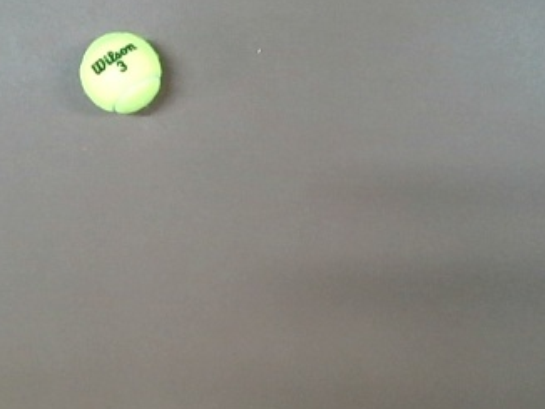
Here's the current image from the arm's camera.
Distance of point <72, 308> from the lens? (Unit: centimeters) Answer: Its depth is about 61.2 centimeters.
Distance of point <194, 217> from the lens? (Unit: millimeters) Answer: Depth: 606 millimeters.
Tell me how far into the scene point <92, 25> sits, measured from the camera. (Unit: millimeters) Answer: Depth: 573 millimeters.
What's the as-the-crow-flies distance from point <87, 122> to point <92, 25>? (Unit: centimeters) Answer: Just about 8.7 centimeters.
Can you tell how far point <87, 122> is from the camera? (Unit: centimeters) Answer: It's about 58.6 centimeters away.
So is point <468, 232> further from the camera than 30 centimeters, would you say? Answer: yes
